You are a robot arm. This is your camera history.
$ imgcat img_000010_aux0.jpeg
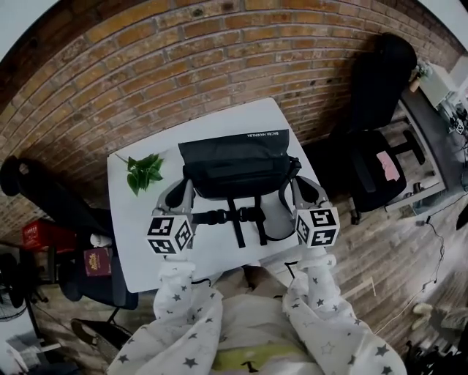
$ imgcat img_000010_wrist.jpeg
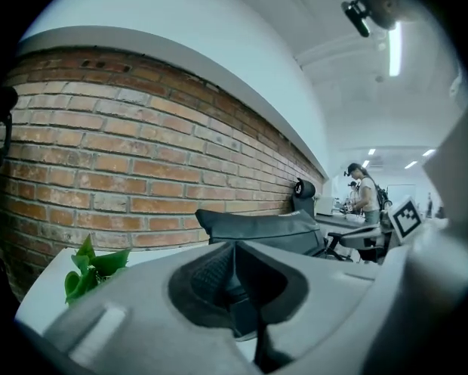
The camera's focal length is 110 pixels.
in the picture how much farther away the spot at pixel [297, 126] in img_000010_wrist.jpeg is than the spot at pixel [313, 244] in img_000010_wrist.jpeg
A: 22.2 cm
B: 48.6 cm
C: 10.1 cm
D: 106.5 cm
B: 48.6 cm
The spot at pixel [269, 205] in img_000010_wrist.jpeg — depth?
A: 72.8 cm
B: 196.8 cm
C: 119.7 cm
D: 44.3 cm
A: 72.8 cm
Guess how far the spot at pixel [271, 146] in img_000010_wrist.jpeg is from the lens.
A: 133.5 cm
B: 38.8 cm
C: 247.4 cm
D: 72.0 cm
D: 72.0 cm
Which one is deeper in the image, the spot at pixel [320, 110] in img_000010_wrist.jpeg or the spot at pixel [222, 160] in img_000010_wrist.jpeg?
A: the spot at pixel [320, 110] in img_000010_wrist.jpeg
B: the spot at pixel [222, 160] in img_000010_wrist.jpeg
A: the spot at pixel [320, 110] in img_000010_wrist.jpeg
